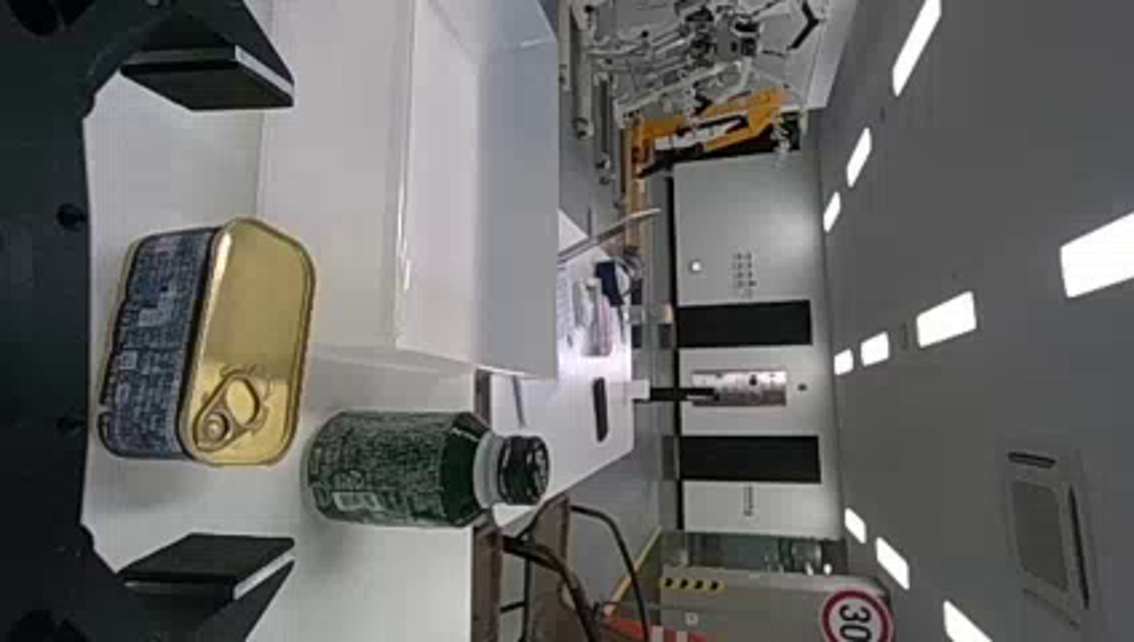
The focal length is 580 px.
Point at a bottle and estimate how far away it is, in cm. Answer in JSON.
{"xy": [407, 469], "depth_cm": 30.9}
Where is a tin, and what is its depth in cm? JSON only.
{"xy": [209, 325], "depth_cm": 22.2}
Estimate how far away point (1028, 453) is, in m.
3.154
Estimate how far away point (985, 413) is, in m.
3.632
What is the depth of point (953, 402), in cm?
409.4
